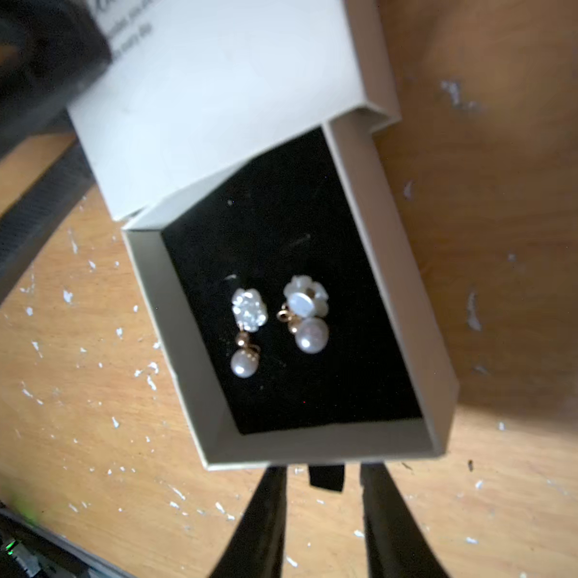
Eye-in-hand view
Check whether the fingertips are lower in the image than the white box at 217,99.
yes
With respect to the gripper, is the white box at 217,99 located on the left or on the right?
left
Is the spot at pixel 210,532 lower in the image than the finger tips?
yes
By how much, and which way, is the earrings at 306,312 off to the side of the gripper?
3 mm left
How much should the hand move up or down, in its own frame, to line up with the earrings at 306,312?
35 mm up
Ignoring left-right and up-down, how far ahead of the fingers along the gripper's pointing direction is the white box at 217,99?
about 19 mm
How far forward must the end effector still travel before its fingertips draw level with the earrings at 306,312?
about 26 mm
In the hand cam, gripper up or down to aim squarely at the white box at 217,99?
up
